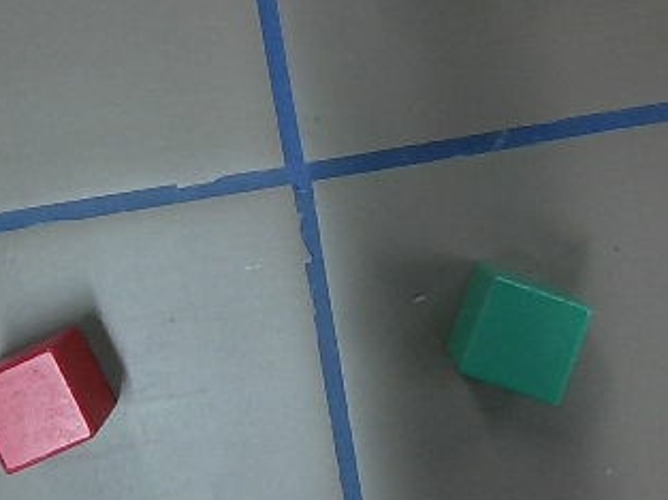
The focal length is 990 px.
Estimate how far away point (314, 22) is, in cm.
50.2
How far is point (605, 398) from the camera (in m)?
0.513
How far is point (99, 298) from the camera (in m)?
0.520
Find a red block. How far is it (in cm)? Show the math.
Position in the image: (41, 400)
Endpoints: (21, 353), (66, 448)
Size in the image = √((66 − 21)² + (448 − 353)²) = 105 px
Real size ≈ 5.0 cm
Distance = focal length × real size ÷ size in the image = 990 × 5.0 ÷ 105 = 47.1 cm
